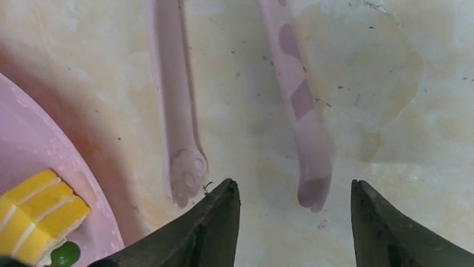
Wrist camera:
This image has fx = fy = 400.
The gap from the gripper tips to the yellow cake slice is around one hundred thirty-three millimetres.
